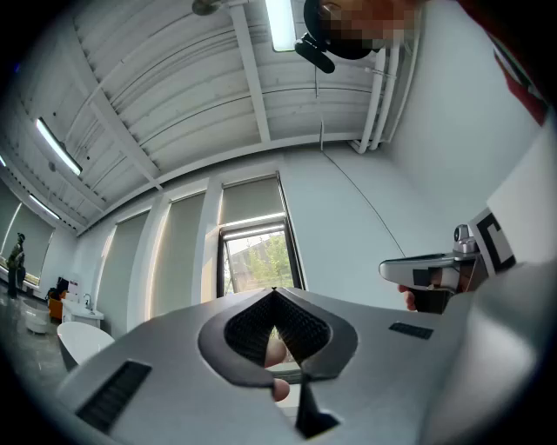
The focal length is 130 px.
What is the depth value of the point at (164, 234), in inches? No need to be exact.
Estimated at 54 inches.

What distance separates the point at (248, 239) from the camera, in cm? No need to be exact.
It's roughly 143 centimeters from the lens.

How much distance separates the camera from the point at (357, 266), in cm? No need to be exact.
It's roughly 76 centimeters from the lens.

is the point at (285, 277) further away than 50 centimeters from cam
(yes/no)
Yes.

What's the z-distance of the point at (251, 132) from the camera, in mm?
1351 millimeters from the camera.

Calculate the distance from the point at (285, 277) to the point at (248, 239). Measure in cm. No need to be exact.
Roughly 57 centimeters.

